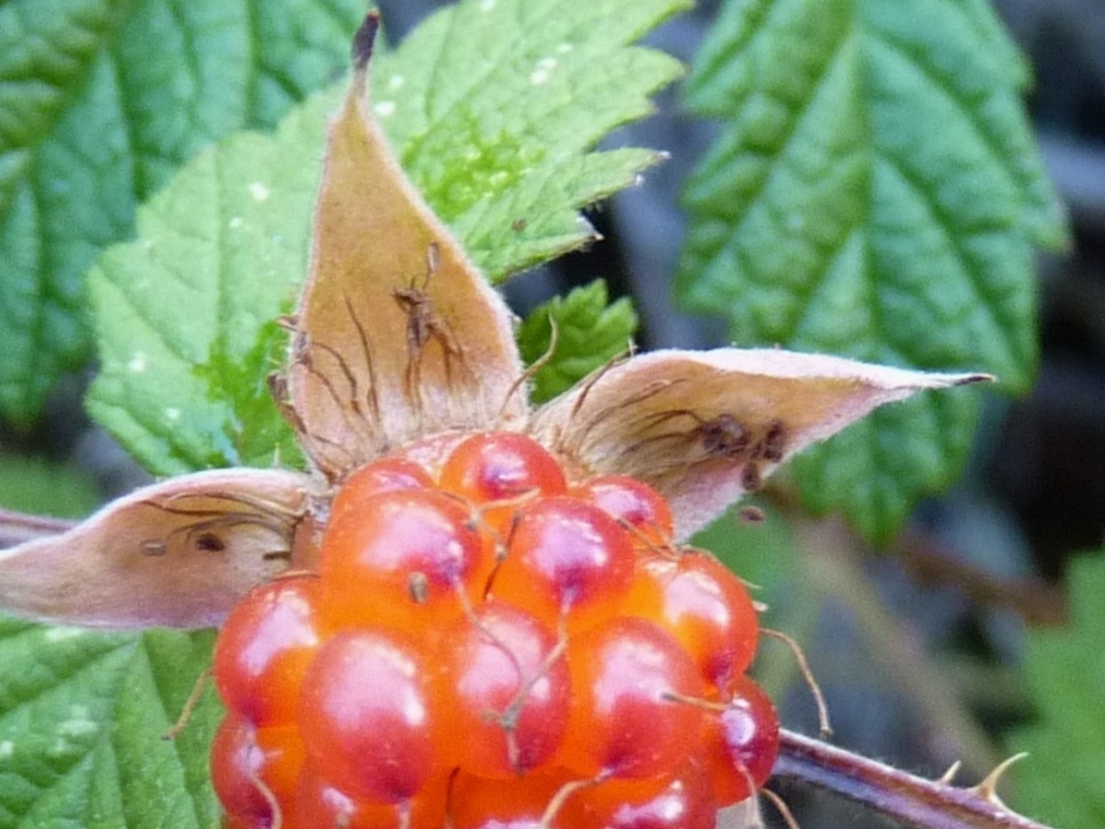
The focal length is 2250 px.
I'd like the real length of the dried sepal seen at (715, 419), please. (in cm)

1.2 cm

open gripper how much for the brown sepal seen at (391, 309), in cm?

0.5 cm

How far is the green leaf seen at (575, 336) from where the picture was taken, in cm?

6.8 cm

